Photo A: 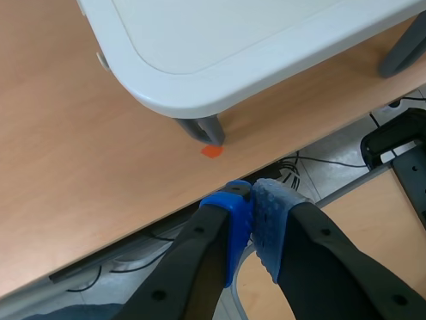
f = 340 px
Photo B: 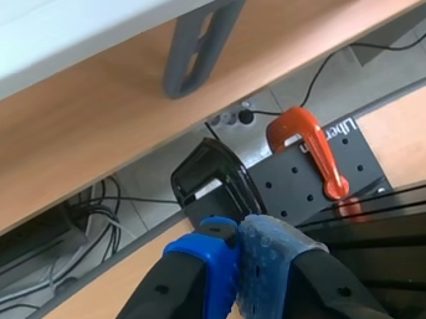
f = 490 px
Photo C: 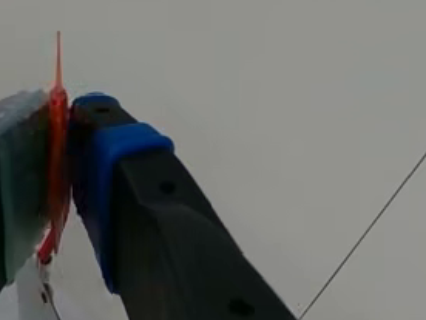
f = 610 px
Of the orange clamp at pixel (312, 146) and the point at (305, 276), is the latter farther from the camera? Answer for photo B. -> no
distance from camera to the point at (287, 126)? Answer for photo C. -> Approximately 28.8 centimeters.
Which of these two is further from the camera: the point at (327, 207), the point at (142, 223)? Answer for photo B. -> The point at (142, 223) is more distant.
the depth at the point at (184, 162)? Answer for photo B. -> Approximately 54.5 centimeters.
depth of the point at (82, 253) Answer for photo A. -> Roughly 46.7 centimeters.
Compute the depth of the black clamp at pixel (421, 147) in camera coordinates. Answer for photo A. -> Around 39.6 centimeters.
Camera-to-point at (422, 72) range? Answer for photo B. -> 139.0 centimeters.
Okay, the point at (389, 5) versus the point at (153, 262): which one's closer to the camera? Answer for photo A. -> The point at (389, 5), I think.
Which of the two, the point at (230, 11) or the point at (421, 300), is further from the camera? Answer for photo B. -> The point at (230, 11) is the more distant one.
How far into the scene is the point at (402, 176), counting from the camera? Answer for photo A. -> 39.3 centimeters.
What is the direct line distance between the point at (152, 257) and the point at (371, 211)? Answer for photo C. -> 19.8 centimeters or so.
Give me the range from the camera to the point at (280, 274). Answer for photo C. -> The camera is 26.2 centimeters from the point at (280, 274).
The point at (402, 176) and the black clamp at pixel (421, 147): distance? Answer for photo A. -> I get 4.3 centimeters.
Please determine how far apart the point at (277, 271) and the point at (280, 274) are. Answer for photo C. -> The distance is about 0.2 centimeters.
